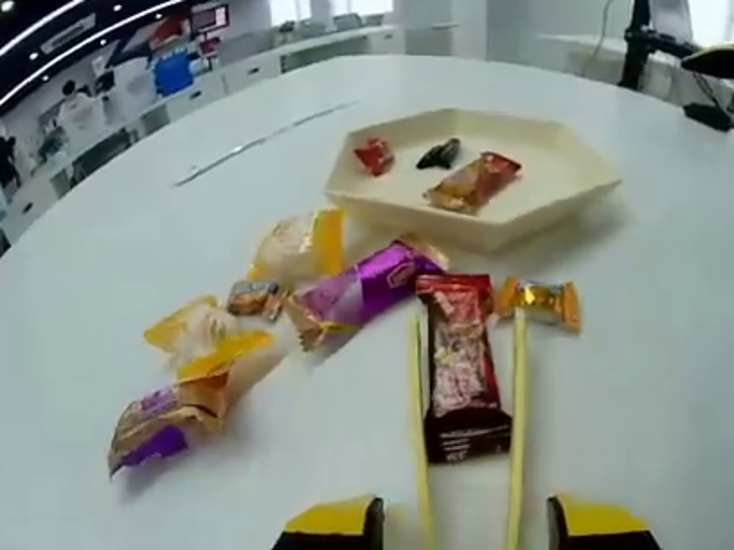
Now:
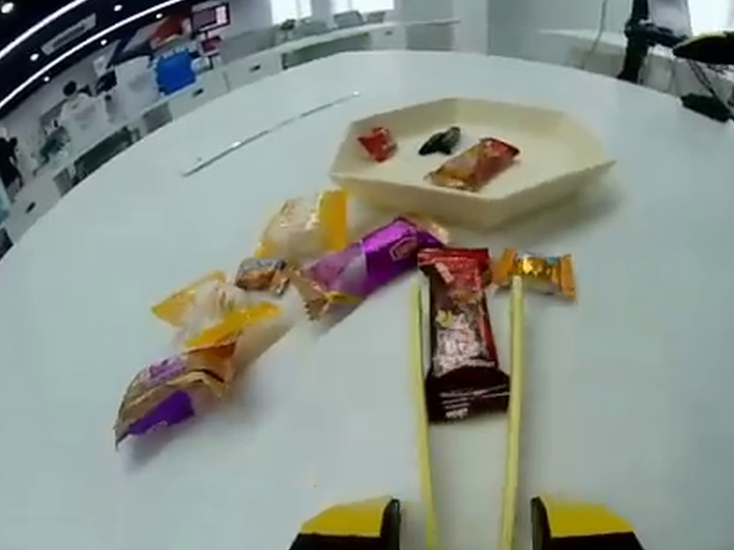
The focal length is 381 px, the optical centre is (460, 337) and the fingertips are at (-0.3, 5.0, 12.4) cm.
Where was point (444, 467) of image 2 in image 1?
[445, 509]
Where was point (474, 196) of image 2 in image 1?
[473, 220]
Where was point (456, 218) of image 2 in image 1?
[455, 240]
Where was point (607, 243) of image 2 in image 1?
[611, 265]
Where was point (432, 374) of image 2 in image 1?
[432, 414]
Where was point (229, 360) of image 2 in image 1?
[222, 391]
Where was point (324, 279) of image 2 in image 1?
[318, 309]
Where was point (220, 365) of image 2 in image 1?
[213, 398]
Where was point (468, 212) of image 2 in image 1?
[468, 235]
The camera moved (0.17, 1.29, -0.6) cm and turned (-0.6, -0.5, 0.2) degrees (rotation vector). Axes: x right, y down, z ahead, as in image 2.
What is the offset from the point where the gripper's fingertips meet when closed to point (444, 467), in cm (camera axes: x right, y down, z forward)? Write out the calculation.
Match in image 1: (445, 509)
Lens distortion: too large to triangulate
Depth by eye ≈ 13.4 cm
Right of the camera ≈ -0.6 cm
Down from the camera ≈ 4.8 cm
Offset = (right, down, depth) - fingertips = (-0.6, 4.8, 13.4) - (-0.3, 5.0, 12.4) = (-0.3, -0.2, 1.0) cm
Between the fingers? maybe
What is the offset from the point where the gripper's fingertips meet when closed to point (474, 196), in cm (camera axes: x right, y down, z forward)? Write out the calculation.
Match in image 1: (473, 220)
Lens distortion: too large to triangulate
Depth by eye ≈ 19.3 cm
Right of the camera ≈ 0.7 cm
Down from the camera ≈ -7.5 cm
Offset = (right, down, depth) - fingertips = (0.7, -7.5, 19.3) - (-0.3, 5.0, 12.4) = (1.0, -12.5, 6.9) cm
Between the fingers? no
